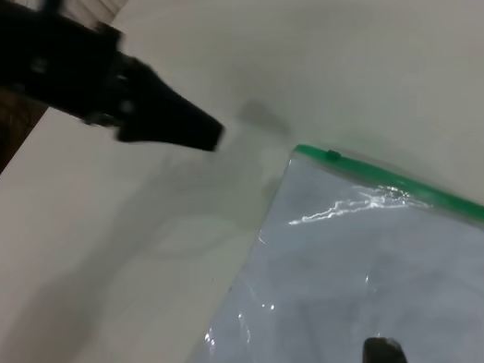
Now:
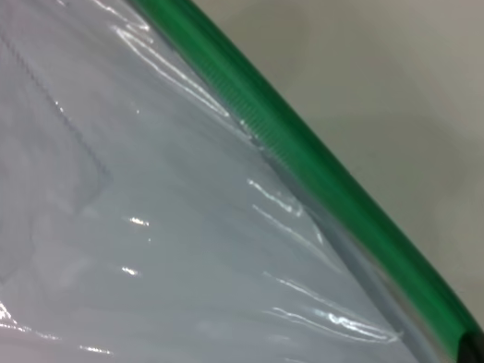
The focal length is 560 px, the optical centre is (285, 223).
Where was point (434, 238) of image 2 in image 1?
out of view
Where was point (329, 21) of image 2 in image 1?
out of view
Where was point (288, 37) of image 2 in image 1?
out of view
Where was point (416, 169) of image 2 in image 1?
out of view
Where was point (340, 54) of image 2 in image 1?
out of view
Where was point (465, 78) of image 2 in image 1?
out of view
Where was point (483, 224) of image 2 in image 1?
out of view
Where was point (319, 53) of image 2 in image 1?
out of view
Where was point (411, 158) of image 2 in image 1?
out of view
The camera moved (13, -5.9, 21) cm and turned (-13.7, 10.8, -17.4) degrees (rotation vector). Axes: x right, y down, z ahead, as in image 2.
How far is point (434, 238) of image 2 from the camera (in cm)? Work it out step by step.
Match in image 1: out of view, so can't triangulate
Depth by eye ≈ 17.8 cm
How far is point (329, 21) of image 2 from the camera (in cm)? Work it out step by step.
Match in image 1: out of view, so can't triangulate
Depth by eye ≈ 21.2 cm
